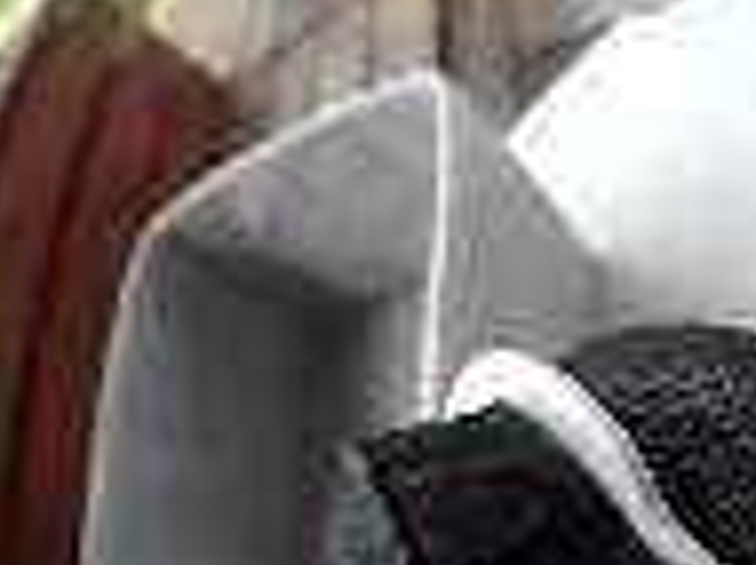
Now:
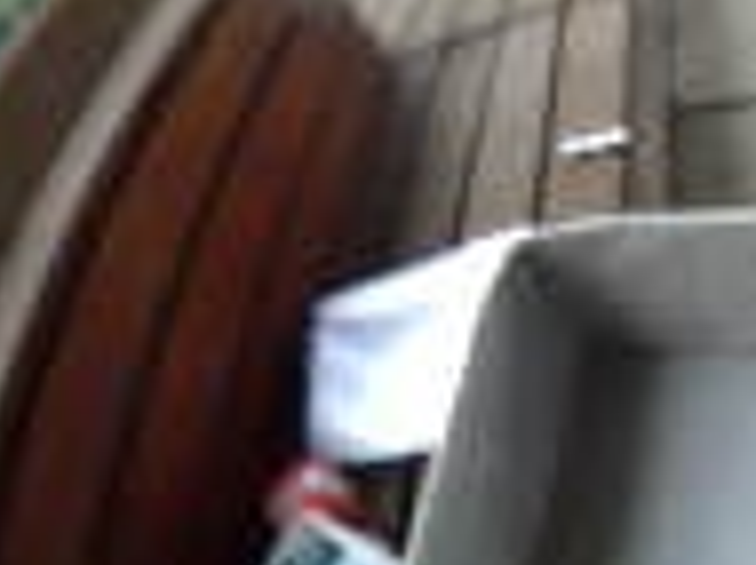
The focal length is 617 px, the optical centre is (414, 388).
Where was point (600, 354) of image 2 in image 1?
[327, 319]
